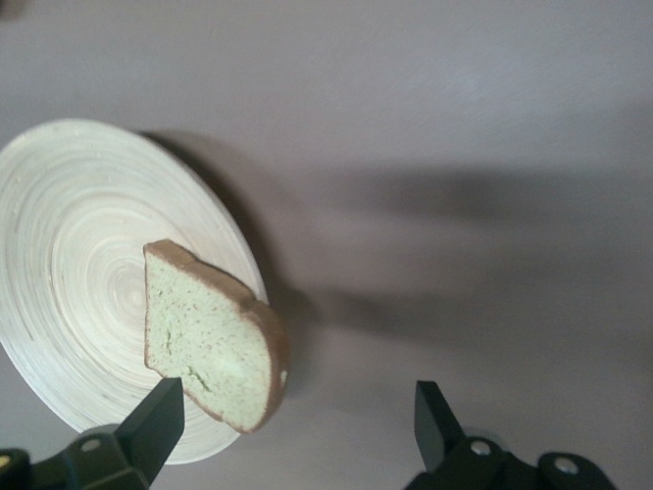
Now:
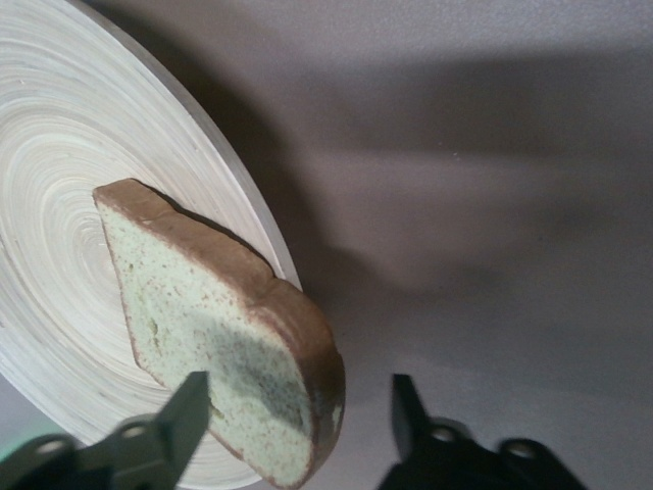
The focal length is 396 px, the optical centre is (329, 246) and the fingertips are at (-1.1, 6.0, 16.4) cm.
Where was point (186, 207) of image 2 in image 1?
[202, 259]
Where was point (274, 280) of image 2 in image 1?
[255, 300]
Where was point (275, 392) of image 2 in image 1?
[251, 362]
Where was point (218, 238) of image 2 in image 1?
[224, 276]
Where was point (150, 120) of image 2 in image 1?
[190, 210]
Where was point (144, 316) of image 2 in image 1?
[162, 327]
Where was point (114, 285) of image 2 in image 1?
[135, 309]
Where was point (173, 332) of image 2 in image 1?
[185, 335]
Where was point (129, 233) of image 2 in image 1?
[166, 272]
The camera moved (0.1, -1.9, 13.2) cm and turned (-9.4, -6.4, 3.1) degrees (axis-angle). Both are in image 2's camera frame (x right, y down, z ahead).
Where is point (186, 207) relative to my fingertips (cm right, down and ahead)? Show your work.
In image 1: (202, 259)
Lens distortion: small
With the camera's turn undone = (202, 259) rotated by (9.4, 6.4, -3.1) degrees = (248, 200)
Parallax in x = 248 − 186 = 62 px
Pixels from centre = 248 − 329 = -81 px
Depth = (focal length × move right − pixels from centre × move ahead) ÷ parallax = (396 × 0.1 − (-81) × 13.2) ÷ 62 = (39.6 − (-1069.2)) ÷ 62 = 1108.8 ÷ 62 = 17.9 cm
Right of the camera = (x − centre x) × depth ÷ focal length = (186 − 329) × 17.9 ÷ 396 = -6.5 cm
Down from the camera = (y − centre y) × depth ÷ focal length = (207 − 246) × 17.9 ÷ 396 = -1.8 cm
Offset = (right, down, depth) − fingertips = (-6.5, -1.8, 17.9) − (-1.1, 6.0, 16.4) = (-5.4, -7.8, 1.5) cm
Would closing now pinch that exact spot? no
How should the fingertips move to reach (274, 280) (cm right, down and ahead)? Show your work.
In image 1: (255, 300)
Lens distortion: small
With the camera's turn undone = (255, 300) rotated by (9.4, 6.4, -3.1) degrees = (302, 237)
Parallax in y = 237 − 280 = -43 px
Pixels from centre = 237 − 246 = -9 px
Depth = (focal length × move down − pixels from centre × move ahead) ÷ parallax = (396 × (-1.9) − (-9) × 13.2) ÷ (-43) = (-752.4 − (-118.8)) ÷ (-43) = -633.6 ÷ (-43) = 14.7 cm
Right of the camera = (x − centre x) × depth ÷ focal length = (274 − 329) × 14.7 ÷ 396 = -2.0 cm
Down from the camera = (y − centre y) × depth ÷ focal length = (280 − 246) × 14.7 ÷ 396 = 1.3 cm
Offset = (right, down, depth) − fingertips = (-2.0, 1.3, 14.7) − (-1.1, 6.0, 16.4) = (-0.9, -4.7, -1.7) cm
Would closing now pinch that exact spot? no
